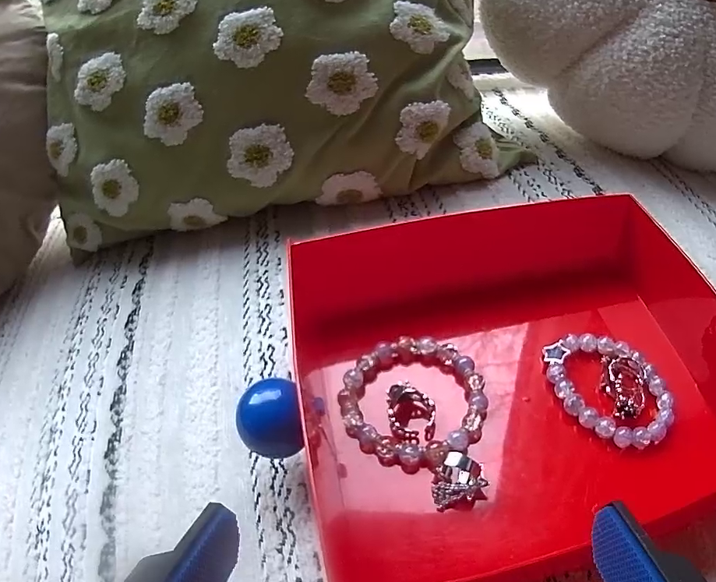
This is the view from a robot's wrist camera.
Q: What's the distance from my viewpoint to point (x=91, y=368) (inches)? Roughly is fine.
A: 11 in or so.
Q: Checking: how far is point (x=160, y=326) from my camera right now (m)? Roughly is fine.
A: About 0.30 m from the camera.
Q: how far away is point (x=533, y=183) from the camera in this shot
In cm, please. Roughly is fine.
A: Depth: 36 cm.
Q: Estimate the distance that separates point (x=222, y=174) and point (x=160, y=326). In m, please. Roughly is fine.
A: Best guess: 0.11 m.
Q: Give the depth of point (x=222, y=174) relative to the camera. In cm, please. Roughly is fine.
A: The depth is 32 cm.
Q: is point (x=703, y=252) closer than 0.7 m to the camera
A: yes
